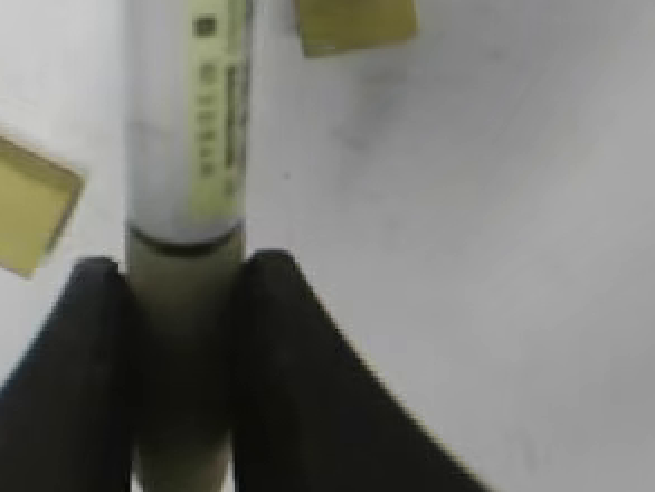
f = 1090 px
Q: Measure how far the silver pen at pixel (193, 21) and pixel (615, 43) are from each other. Answer in a sentence.
A: The direct distance between the silver pen at pixel (193, 21) and pixel (615, 43) works out to 13.6 cm.
Q: Say the depth of the silver pen at pixel (193, 21). Answer in a sentence.
A: The silver pen at pixel (193, 21) appears at a camera distance of 8.7 cm.
Q: Is pixel (615, 43) less than 9 cm away from where the picture was taken?
A: No
Q: Distance of pixel (542, 464) from the lens? Answer in a sentence.
A: The distance from the camera to pixel (542, 464) is 25.1 cm.
Q: Give the depth of pixel (609, 119) relative to the camera. Answer in a sentence.
A: From the lens, pixel (609, 119) is about 21.3 cm away.
Q: Where along the depth axis is pixel (177, 253), counting from the camera? Answer in a sentence.
A: Seen from the camera, pixel (177, 253) lies at a depth of 10.3 cm.
